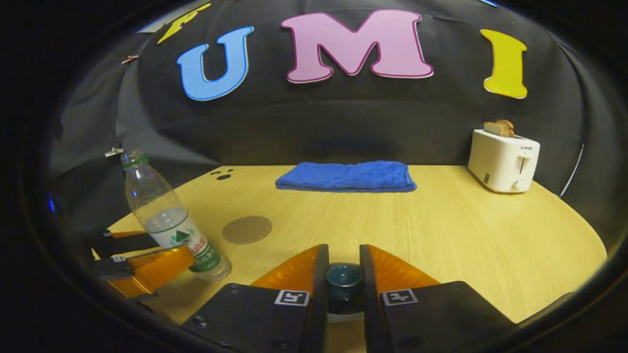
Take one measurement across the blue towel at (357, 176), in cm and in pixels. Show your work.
Real size ≈ 37.6 cm
Endpoints: (282, 176), (410, 176)
Size in the image = 410 − 282 = 128 px
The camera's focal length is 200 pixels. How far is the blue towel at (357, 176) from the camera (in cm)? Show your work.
Distance from the camera = focal length × real size / size in the image = 200 × 37.6 / 128 = 58.8 cm
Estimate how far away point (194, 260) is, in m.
0.181
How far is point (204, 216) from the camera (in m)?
0.413
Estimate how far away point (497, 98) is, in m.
0.444
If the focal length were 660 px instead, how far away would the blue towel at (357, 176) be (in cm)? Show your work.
Distance from the camera = focal length × real size / size in the image = 660 × 37.6 / 128 = 193.9 cm
